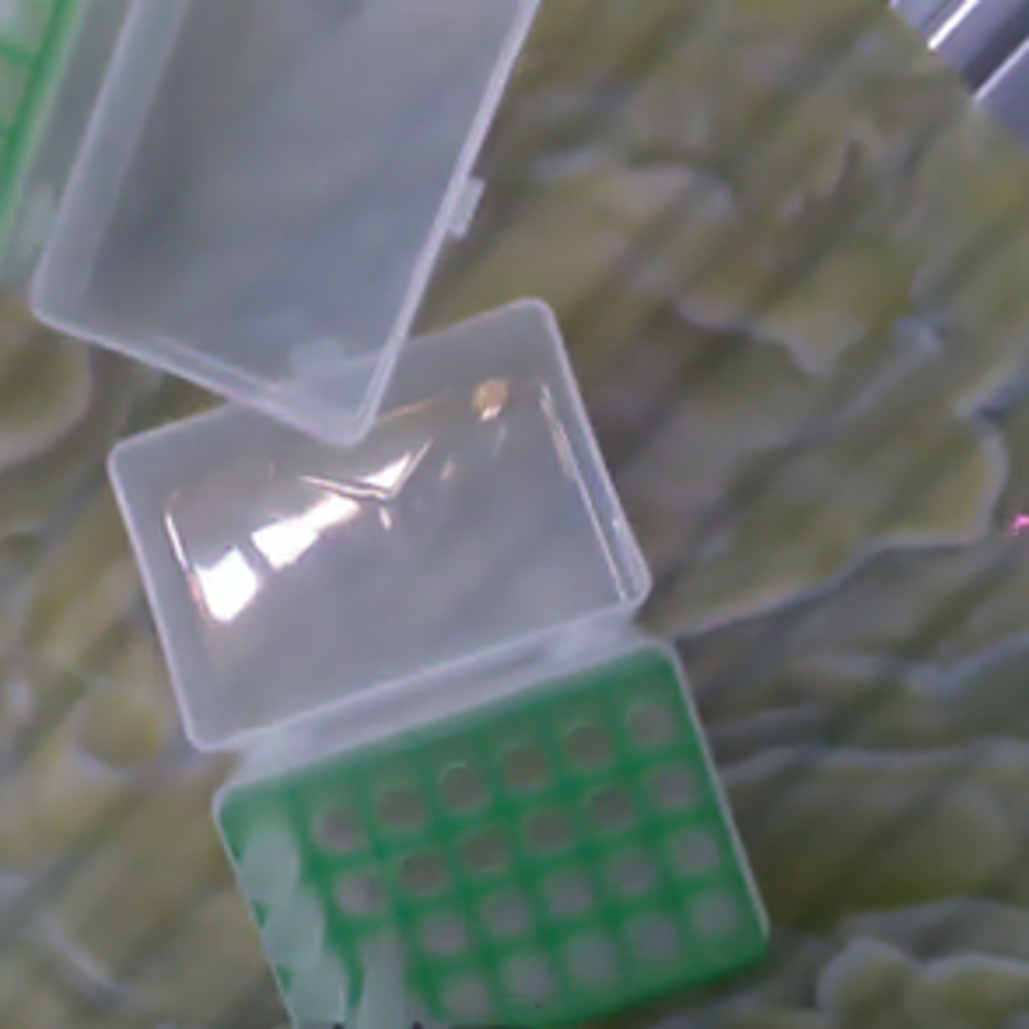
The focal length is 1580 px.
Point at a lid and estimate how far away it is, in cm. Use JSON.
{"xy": [369, 572], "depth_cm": 52.1}
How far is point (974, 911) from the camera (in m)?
0.549
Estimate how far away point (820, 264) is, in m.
0.505
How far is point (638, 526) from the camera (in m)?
0.521
